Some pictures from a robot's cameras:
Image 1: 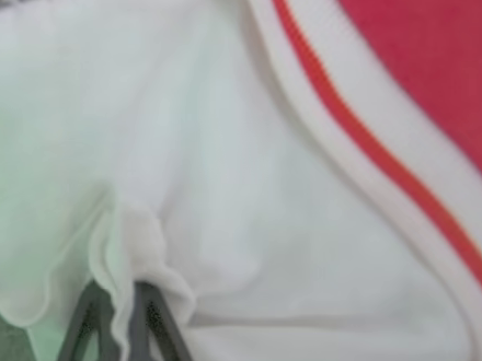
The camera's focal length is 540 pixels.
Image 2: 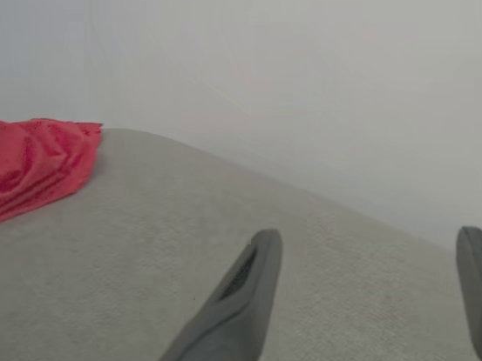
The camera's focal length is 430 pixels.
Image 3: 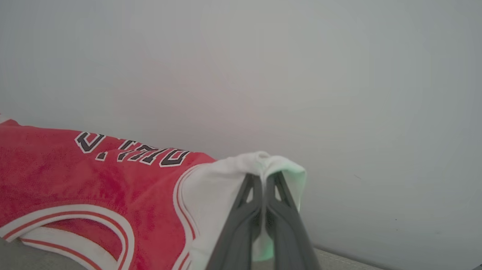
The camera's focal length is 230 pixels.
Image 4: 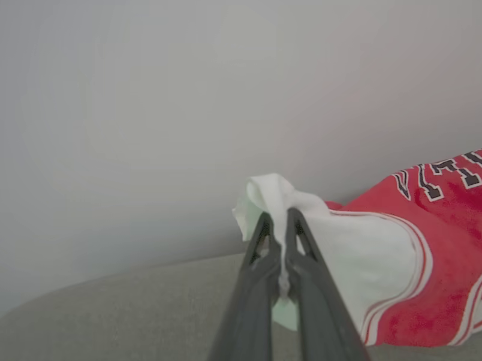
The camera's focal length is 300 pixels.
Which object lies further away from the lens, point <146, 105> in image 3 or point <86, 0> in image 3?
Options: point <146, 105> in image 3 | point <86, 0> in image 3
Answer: point <146, 105> in image 3
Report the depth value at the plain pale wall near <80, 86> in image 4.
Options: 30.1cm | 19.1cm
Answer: 30.1cm
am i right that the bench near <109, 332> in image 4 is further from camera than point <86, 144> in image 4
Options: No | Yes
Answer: No
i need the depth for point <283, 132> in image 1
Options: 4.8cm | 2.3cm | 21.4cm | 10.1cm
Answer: 10.1cm
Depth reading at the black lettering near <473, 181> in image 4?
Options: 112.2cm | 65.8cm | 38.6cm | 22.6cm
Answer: 22.6cm
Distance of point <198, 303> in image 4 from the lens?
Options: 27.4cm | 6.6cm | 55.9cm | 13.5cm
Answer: 27.4cm
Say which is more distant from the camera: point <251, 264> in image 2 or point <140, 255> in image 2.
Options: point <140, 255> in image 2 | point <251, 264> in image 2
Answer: point <140, 255> in image 2
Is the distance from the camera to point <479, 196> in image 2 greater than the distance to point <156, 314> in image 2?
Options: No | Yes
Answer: Yes
